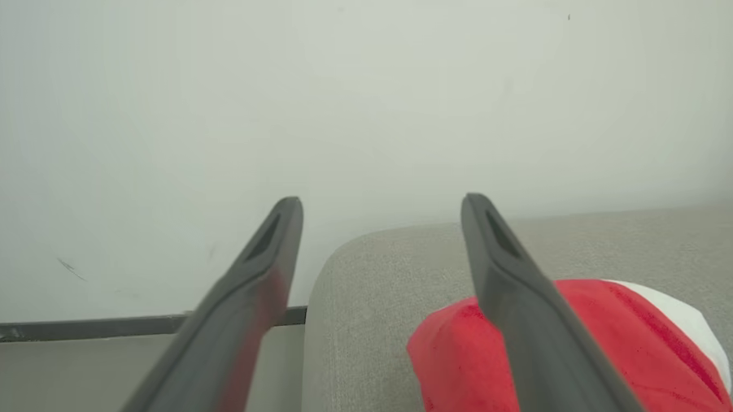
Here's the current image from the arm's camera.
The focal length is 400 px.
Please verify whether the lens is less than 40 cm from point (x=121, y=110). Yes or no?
no
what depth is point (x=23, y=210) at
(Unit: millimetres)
Roughly 708 mm.
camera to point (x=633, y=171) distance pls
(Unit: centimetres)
It's 76 cm away.
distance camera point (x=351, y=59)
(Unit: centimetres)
The depth is 63 cm.
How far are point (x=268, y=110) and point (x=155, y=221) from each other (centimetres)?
It's about 31 cm.
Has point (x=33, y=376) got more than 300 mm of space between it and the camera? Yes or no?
yes
